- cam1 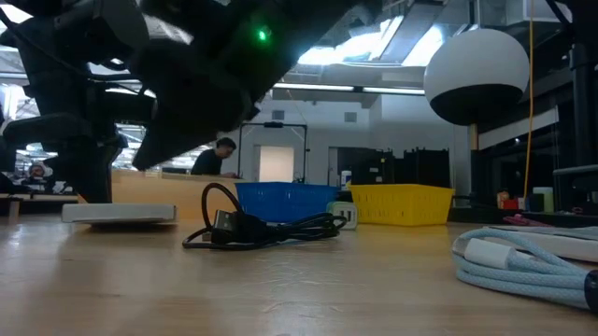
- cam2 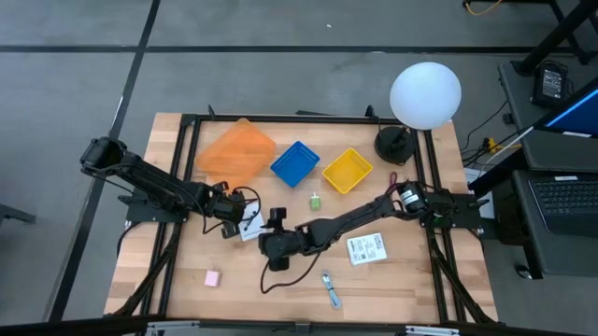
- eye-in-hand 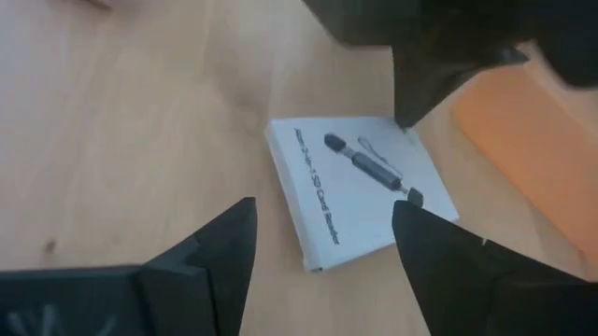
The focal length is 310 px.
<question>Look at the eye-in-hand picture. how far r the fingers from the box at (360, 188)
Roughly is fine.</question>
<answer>Around 8 cm, I'd say.</answer>
